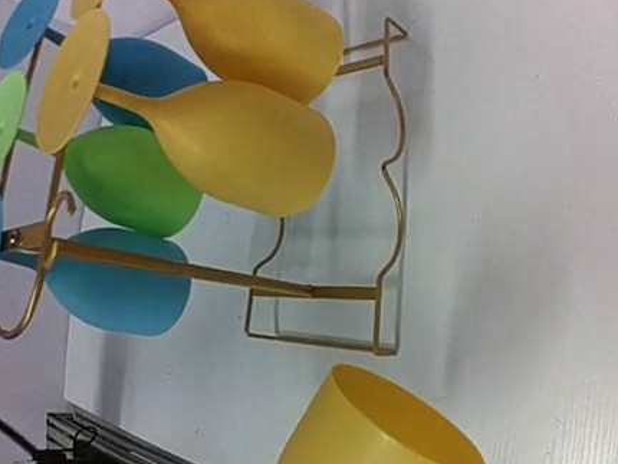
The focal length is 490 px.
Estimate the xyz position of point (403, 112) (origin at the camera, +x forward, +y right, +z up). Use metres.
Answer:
(0.491, 0.095, 0.123)

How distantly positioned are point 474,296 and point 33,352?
76.8 centimetres

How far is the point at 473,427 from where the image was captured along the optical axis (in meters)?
0.388

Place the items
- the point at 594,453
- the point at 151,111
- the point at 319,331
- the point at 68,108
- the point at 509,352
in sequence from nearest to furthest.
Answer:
the point at 68,108, the point at 151,111, the point at 594,453, the point at 509,352, the point at 319,331

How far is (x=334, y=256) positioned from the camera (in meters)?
0.512

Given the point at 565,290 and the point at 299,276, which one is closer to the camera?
the point at 565,290

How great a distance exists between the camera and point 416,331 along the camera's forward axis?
0.441 metres

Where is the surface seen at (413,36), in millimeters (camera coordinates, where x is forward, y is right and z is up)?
(507, 112, 216)

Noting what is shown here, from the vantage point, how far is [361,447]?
0.171 meters

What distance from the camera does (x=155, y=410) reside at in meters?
0.647

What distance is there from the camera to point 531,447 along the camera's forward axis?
353 millimetres

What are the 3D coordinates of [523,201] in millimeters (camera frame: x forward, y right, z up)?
(403, 186, 28)

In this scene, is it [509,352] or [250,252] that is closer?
[509,352]

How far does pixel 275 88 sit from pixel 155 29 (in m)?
0.682

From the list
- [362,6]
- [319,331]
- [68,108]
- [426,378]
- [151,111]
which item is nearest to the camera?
[68,108]

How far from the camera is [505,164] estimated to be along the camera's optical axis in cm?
41.9

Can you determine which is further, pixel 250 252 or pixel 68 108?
pixel 250 252

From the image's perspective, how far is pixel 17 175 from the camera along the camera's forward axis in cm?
78.5

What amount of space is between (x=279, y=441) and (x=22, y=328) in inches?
14.34

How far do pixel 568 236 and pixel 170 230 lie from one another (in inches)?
12.84

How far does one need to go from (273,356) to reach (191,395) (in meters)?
0.153

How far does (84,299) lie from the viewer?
0.315m

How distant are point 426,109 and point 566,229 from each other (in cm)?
18.7
